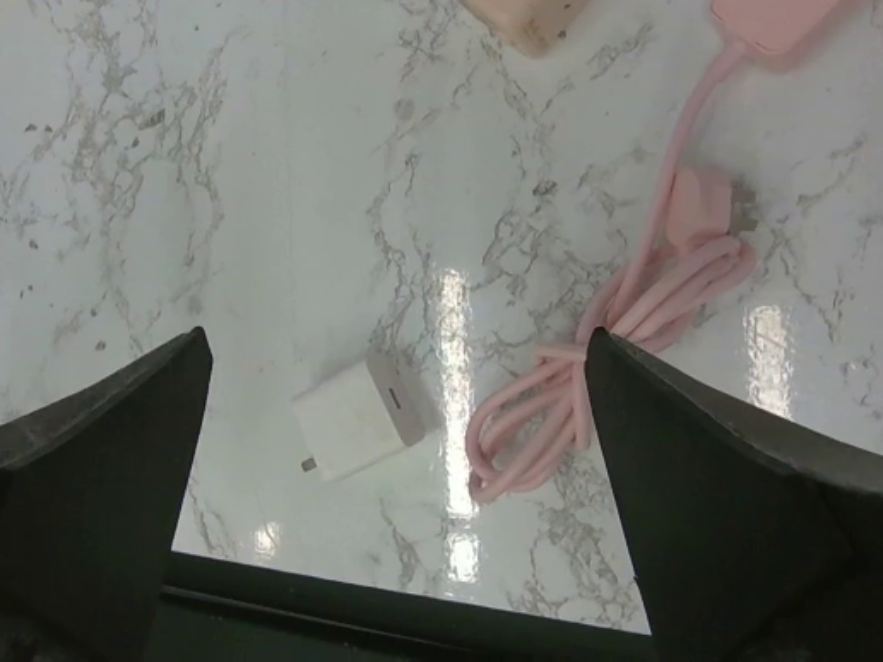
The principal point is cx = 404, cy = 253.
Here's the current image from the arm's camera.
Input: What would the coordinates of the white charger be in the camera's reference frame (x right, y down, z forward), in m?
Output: (-0.024, 0.091, 0.364)
